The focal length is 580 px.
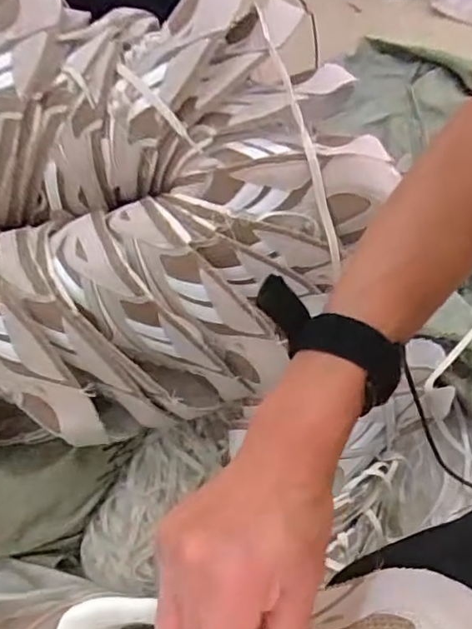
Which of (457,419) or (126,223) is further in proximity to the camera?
(457,419)

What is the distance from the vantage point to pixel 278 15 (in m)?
0.579

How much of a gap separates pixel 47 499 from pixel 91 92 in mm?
404

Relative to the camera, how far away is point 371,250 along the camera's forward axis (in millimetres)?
307

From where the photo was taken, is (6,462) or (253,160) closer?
(253,160)

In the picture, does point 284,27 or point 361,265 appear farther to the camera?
point 284,27

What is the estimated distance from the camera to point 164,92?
549 mm

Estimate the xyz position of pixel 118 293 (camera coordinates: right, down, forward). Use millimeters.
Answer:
(-95, -13, 509)

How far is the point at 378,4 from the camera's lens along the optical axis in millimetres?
1478

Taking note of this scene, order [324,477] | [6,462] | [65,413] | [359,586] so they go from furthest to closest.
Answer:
1. [6,462]
2. [65,413]
3. [359,586]
4. [324,477]

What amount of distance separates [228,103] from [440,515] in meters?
0.487

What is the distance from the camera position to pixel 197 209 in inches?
21.13

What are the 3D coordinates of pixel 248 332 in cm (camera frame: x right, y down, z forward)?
(1.4, 2.0, 54.2)

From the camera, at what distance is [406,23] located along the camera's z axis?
1.451m

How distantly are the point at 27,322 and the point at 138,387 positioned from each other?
4.09 inches

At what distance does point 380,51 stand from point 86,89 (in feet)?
2.939

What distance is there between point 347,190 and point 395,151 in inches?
20.89

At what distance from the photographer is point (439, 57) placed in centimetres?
122.0

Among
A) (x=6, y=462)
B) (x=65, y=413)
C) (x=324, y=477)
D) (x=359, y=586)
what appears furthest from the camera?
(x=6, y=462)

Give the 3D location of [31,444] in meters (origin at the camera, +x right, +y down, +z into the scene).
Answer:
(-0.207, 0.138, 0.613)

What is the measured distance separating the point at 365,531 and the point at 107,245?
1.158ft

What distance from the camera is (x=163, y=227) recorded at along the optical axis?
523 millimetres

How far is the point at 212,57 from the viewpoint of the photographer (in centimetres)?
56.0
